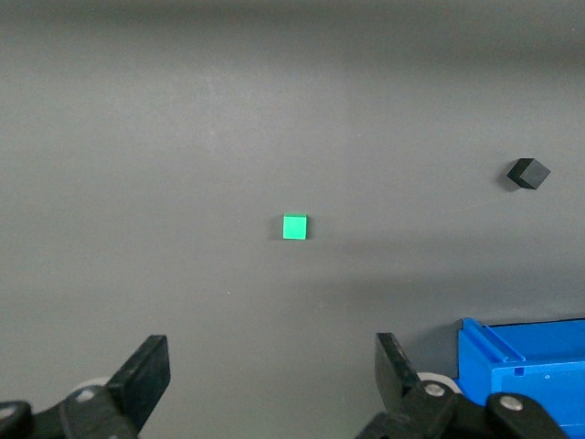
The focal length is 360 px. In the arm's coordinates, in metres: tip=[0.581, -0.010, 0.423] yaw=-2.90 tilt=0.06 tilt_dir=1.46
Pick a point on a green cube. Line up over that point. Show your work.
Green cube: pixel (294, 228)
Spot straight below the gripper: (294, 225)
Offset right in the picture ≈ 0.000 m
Offset up in the picture ≈ -0.004 m
Picture right, in the arm's axes = (cos(yaw), sin(yaw)) = (cos(-2.90), sin(-2.90)) = (-0.971, -0.239)
Picture up, in the arm's axes = (-sin(yaw), cos(yaw)) = (0.239, -0.971)
Move = offset right * picture right + offset up * picture up = 0.000 * (-0.971, -0.239) + (-0.004) * (0.239, -0.971) = (-0.001, 0.004) m
Target = tip + move = (0.581, -0.010) + (-0.001, 0.004) = (0.580, -0.006) m
Length of the move = sqrt((-0.001)^2 + 0.004^2) = 0.004 m
Lined up to begin with (within 0.02 m)? 0.004 < 0.02, so yes
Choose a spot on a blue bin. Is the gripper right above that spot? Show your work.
Blue bin: pixel (511, 361)
Spot straight below the gripper: (294, 225)
Offset right in the picture ≈ 0.283 m
Offset up in the picture ≈ -0.168 m
Picture right, in the arm's axes = (cos(yaw), sin(yaw)) = (cos(-2.90), sin(-2.90)) = (-0.971, -0.239)
Picture up, in the arm's axes = (-sin(yaw), cos(yaw)) = (0.239, -0.971)
Move = offset right * picture right + offset up * picture up = 0.283 * (-0.971, -0.239) + (-0.168) * (0.239, -0.971) = (-0.315, 0.095) m
Target = tip + move = (0.581, -0.010) + (-0.315, 0.095) = (0.266, 0.085) m
Length of the move = sqrt((-0.315)^2 + 0.095^2) = 0.329 m
Lined up (within 0.02 m)? 0.329 >= 0.02, so no
